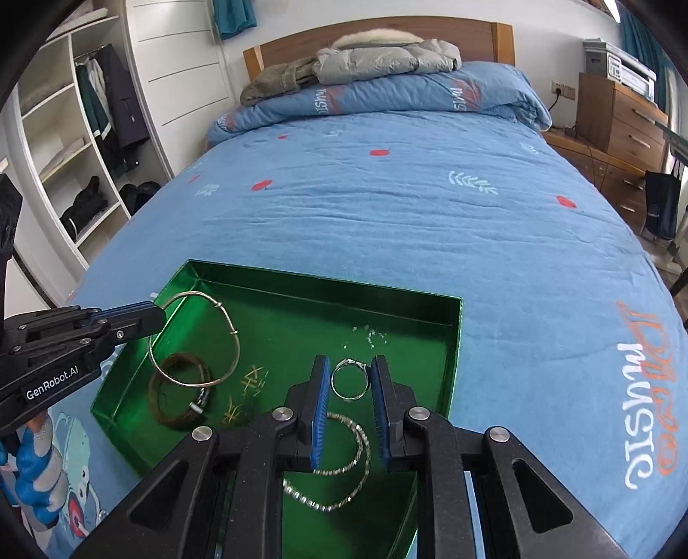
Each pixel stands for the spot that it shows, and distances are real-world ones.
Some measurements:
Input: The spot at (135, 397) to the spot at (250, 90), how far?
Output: approximately 1261 mm
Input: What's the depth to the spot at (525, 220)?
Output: approximately 300 mm
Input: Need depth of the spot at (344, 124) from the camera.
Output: approximately 759 mm
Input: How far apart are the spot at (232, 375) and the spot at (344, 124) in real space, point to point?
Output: approximately 849 mm
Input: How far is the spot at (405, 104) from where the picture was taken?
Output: approximately 814 mm
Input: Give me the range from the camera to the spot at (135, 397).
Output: approximately 194 mm
